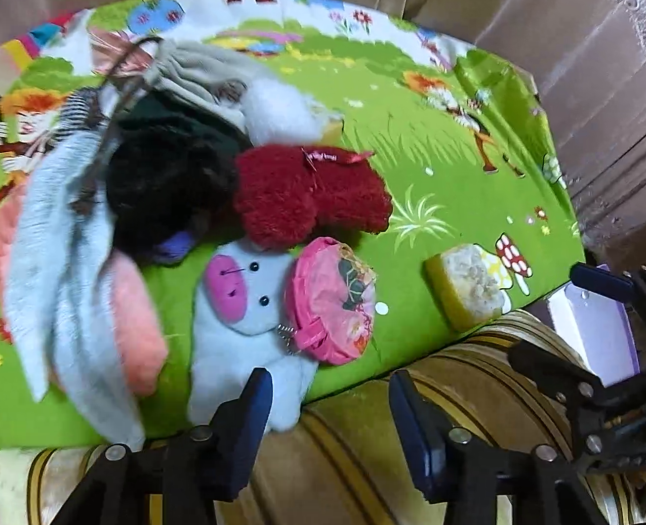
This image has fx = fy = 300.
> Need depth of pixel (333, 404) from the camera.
Approximately 16 centimeters
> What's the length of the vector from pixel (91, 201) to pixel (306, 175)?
Approximately 13 centimeters
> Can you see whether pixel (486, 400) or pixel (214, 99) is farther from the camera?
Pixel (214, 99)
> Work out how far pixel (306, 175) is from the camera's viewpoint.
Approximately 18 centimeters
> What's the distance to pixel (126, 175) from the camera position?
Approximately 13 centimeters
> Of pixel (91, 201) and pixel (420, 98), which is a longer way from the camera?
Pixel (420, 98)
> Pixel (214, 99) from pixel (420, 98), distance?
Approximately 34 centimeters
